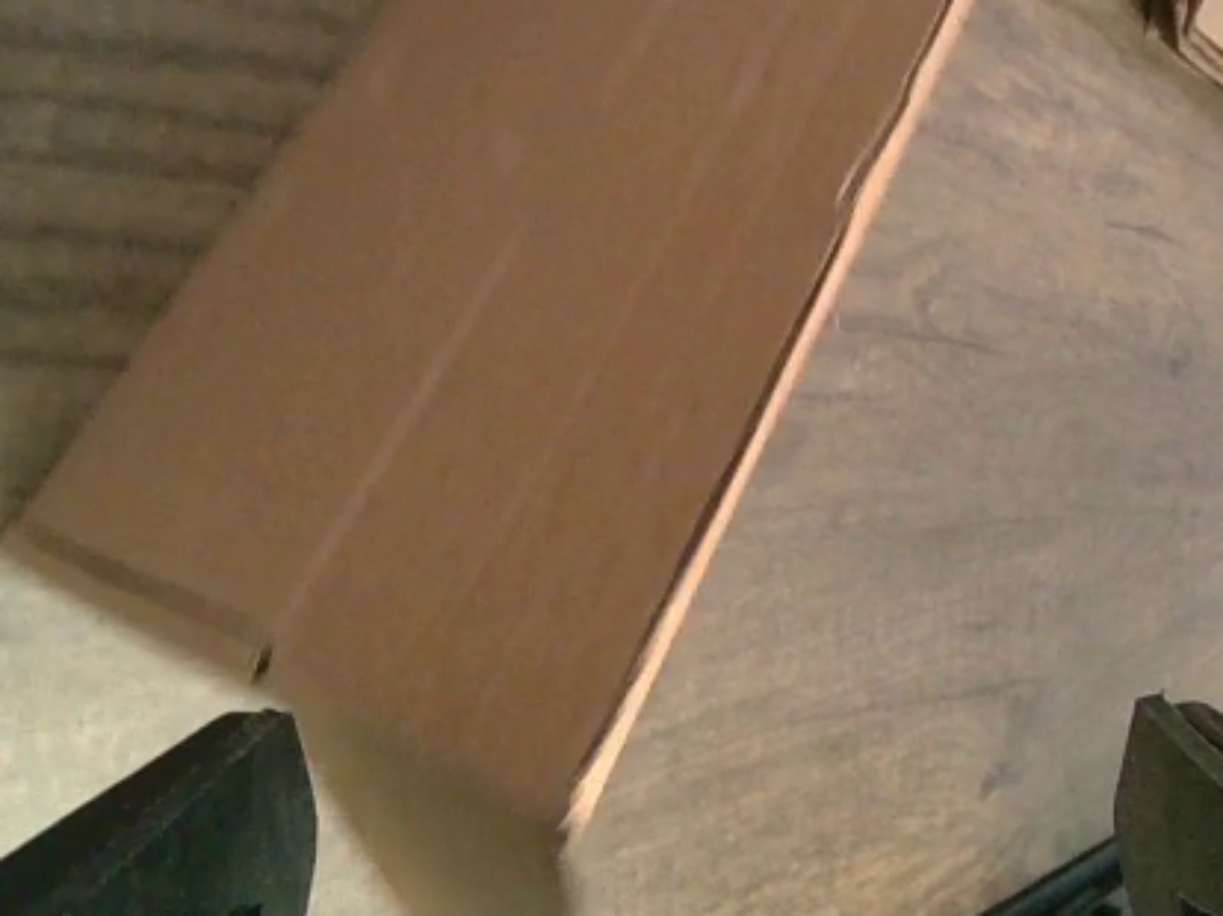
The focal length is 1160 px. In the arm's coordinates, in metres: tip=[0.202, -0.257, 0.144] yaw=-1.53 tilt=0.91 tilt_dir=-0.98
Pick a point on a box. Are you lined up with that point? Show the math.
Box: pixel (418, 462)
Going straight down, the gripper lands at: (97, 564)
Gap right in the image: about 0.003 m
Gap up in the image: about 0.023 m
Image right, in the arm's axes = (cos(yaw), sin(yaw)) = (cos(-1.53), sin(-1.53)) = (0.041, -0.999)
Image up, in the arm's axes = (-sin(yaw), cos(yaw)) = (0.999, 0.041)
Move = gap right * image right + gap up * image up = 0.003 * (0.041, -0.999) + 0.023 * (0.999, 0.041) = (0.023, -0.002) m
Target = tip + move = (0.202, -0.257) + (0.023, -0.002) = (0.225, -0.259) m
Distance to move = sqrt(0.023^2 + (-0.002)^2) = 0.023 m
Lined up (within 0.02 m)? 0.023 >= 0.02, so no
